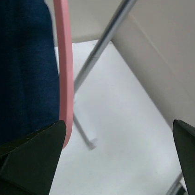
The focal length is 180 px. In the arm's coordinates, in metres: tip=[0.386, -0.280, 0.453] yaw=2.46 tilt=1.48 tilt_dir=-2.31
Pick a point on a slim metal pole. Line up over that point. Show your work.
Slim metal pole: pixel (107, 36)
Going straight down, the gripper lands at: (33, 188)
Error right in the picture: about 0.032 m
Error up in the picture: about 0.263 m
Picture right, in the arm's axes = (cos(yaw), sin(yaw)) = (cos(2.46), sin(2.46)) = (-0.777, 0.630)
Picture up, in the arm's axes = (-sin(yaw), cos(yaw)) = (-0.630, -0.777)
Move = error right * picture right + error up * picture up = 0.032 * (-0.777, 0.630) + 0.263 * (-0.630, -0.777) = (-0.191, -0.184) m
Target = tip + move = (0.386, -0.280) + (-0.191, -0.184) = (0.195, -0.464) m
Distance to move = sqrt((-0.191)^2 + (-0.184)^2) = 0.265 m
Lined up already (within 0.02 m)? 0.265 >= 0.02, so no
